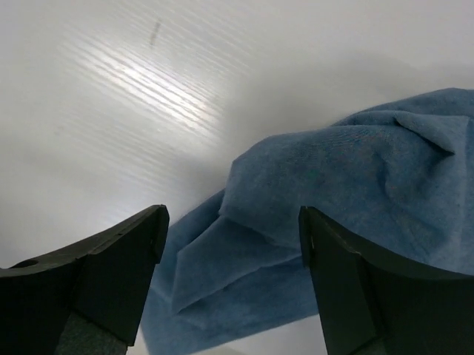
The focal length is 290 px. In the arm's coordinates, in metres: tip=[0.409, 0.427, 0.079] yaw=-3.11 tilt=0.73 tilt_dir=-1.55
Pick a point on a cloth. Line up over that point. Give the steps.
Cloth: at (333, 200)
Going straight down, the gripper lands at: (232, 210)
Offset right in the picture: about 0.054 m
Offset up in the picture: about 0.005 m
Picture right, in the arm's axes = (cos(yaw), sin(yaw)) = (cos(-3.11), sin(-3.11)) = (-1.000, -0.032)
Picture up, in the arm's axes = (-sin(yaw), cos(yaw)) = (0.032, -1.000)
Move = offset right * picture right + offset up * picture up = 0.054 * (-1.000, -0.032) + 0.005 * (0.032, -1.000) = (-0.054, -0.007) m
Goal = tip + move = (0.409, 0.427) + (-0.054, -0.007) = (0.355, 0.420) m
Distance to move = sqrt((-0.054)^2 + (-0.007)^2) = 0.054 m
Lined up already (within 0.02 m)? 0.054 >= 0.02, so no
